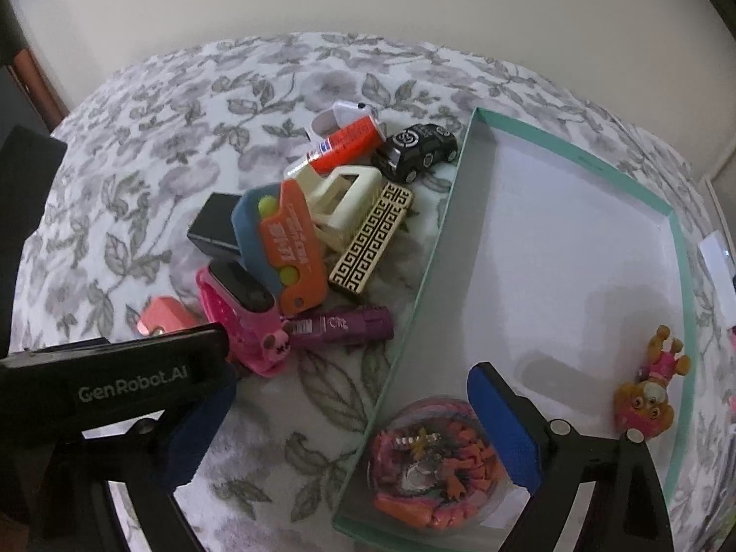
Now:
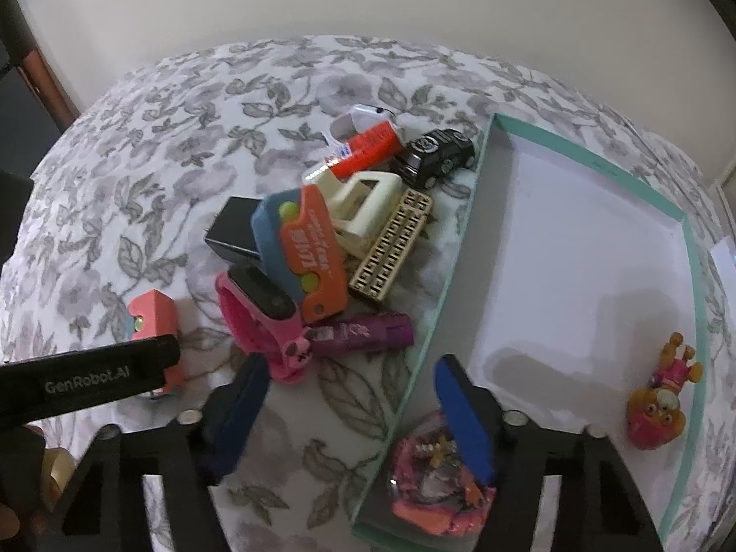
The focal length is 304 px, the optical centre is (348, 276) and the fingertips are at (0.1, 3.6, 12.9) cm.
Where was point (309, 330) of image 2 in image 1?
[288, 323]
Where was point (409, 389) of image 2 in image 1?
[387, 382]
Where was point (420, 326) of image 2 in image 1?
[401, 319]
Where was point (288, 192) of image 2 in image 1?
[267, 187]
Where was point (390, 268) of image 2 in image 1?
[369, 262]
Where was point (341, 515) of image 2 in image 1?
[324, 509]
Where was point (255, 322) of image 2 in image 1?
[236, 315]
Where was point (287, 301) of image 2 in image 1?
[265, 294]
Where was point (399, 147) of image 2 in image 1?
[380, 141]
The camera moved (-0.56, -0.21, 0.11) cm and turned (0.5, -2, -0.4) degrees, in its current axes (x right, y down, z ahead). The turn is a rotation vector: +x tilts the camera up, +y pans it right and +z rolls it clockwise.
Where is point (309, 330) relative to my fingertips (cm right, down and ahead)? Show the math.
Match in image 1: (288, 323)
Lens distortion: small
Corrected for the turn = (288, 323) rotated by (-0.5, 2, 0.4) degrees = (299, 325)
Shift in x = 299 − 309 = -10 px
Pixels from centre = 299 − 348 = -49 px
Depth = (focal length × move right − pixels from centre × move ahead) ÷ shift = (304 × (-0.56) − (-49) × 0.11) ÷ (-10) = (-170.24 − (-5.39)) ÷ (-10) = -164.85 ÷ (-10) = 16.5 cm
Right of the camera = (x − centre x) × depth ÷ focal length = (309 − 348) × 16.5 ÷ 304 = -2.1 cm
Down from the camera = (y − centre y) × depth ÷ focal length = (330 − 276) × 16.5 ÷ 304 = 2.9 cm
From the fingertips = (right, down, depth) − fingertips = (-2.1, 2.9, 16.5) − (0.1, 3.6, 12.9) = (-2.2, -0.7, 3.6) cm
Between the fingers? no
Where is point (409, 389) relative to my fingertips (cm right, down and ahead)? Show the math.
Match in image 1: (387, 382)
Lens distortion: too large to triangulate
Depth by eye ≈ 12.2 cm
Right of the camera ≈ 2.6 cm
Down from the camera ≈ 4.8 cm
From the fingertips = (right, down, depth) − fingertips = (2.6, 4.8, 12.2) − (0.1, 3.6, 12.9) = (2.5, 1.2, -0.7) cm
Between the fingers? maybe
